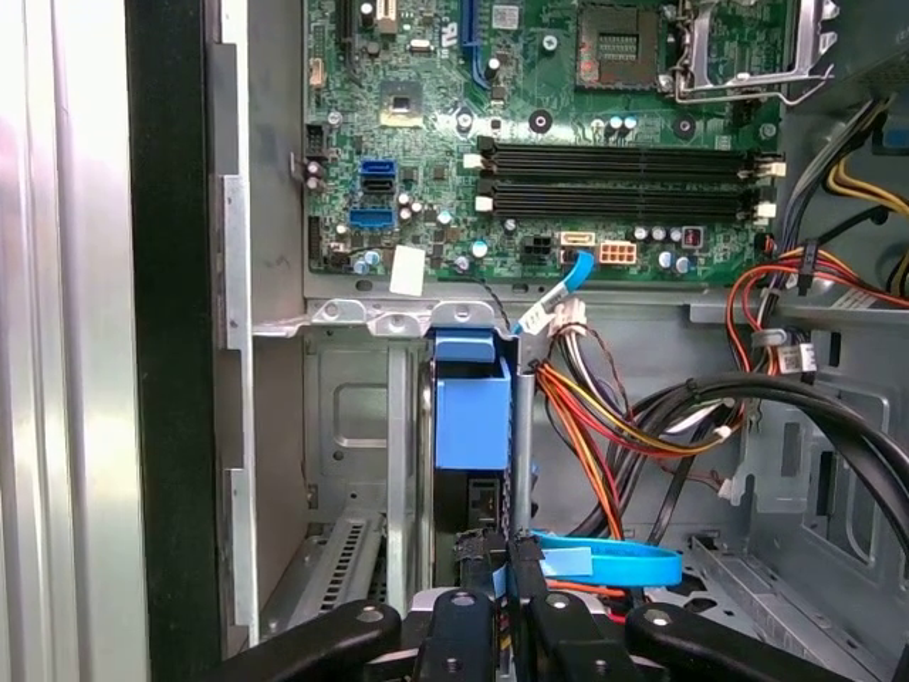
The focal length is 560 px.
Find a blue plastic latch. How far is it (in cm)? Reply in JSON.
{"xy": [622, 564], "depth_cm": 15.8}
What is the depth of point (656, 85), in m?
0.287
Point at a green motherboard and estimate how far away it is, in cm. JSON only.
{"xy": [500, 135], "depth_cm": 29.0}
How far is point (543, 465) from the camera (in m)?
0.319
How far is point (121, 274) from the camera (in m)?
0.311
